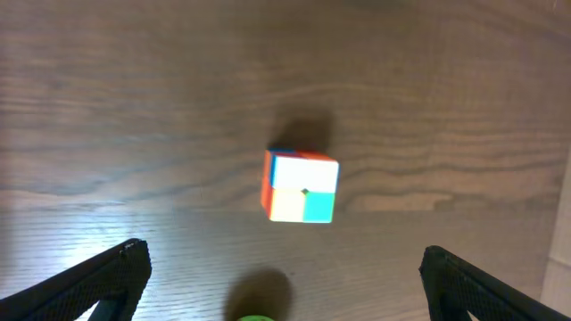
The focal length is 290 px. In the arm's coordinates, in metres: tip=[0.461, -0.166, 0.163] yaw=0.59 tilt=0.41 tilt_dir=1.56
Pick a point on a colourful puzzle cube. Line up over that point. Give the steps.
Colourful puzzle cube: pixel (300, 172)
Where the gripper would land: (237, 180)
Gap right in the picture ≈ 0.043 m
Gap up in the picture ≈ 0.014 m
Picture right, in the arm's axes = (cos(yaw), sin(yaw)) = (cos(0.59), sin(0.59)) = (0.831, 0.556)
Picture up, in the arm's axes = (-sin(yaw), cos(yaw)) = (-0.556, 0.831)
Move = gap right × picture right + gap up × picture up = 0.043 × (0.831, 0.556) + 0.014 × (-0.556, 0.831) = (0.028, 0.036) m
Target = tip + move = (0.461, -0.166) + (0.028, 0.036) = (0.489, -0.130) m
Distance to move = √(0.028² + 0.036²) = 0.046 m
Lined up before the move (within 0.02 m)? 0.046 ≥ 0.02, so no
